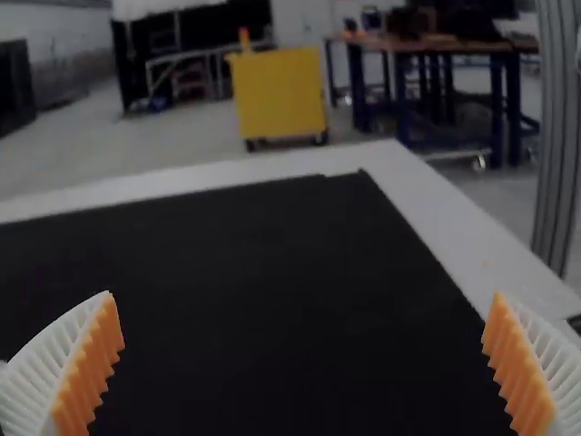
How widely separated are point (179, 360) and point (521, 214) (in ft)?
8.023

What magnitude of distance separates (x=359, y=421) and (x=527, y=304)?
0.835 ft

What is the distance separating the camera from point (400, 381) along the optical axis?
391mm

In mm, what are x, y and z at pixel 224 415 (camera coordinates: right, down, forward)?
(-58, 150, 373)

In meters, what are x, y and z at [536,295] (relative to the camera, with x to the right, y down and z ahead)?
(0.269, 0.076, 0.500)

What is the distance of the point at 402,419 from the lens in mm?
349

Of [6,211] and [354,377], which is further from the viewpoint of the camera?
[6,211]

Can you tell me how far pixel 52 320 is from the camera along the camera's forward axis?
0.529 m

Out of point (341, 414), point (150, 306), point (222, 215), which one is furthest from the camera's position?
point (222, 215)

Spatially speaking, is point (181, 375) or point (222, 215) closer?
point (181, 375)

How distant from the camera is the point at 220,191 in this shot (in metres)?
0.905

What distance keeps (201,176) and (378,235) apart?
54.1 centimetres

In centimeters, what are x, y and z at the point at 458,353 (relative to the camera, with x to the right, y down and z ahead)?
(14.5, 11.2, 41.5)

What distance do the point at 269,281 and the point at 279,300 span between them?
0.154 ft

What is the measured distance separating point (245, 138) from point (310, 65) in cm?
92.4

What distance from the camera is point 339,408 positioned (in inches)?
14.57

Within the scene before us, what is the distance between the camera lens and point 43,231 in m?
0.832

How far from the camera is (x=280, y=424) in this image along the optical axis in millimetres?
359

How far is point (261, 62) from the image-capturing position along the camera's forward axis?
13.851 feet

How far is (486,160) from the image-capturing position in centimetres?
333.2

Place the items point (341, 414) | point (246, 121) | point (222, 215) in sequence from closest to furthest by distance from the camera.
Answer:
point (341, 414)
point (222, 215)
point (246, 121)

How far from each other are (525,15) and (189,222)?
10.281ft

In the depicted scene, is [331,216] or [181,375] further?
[331,216]
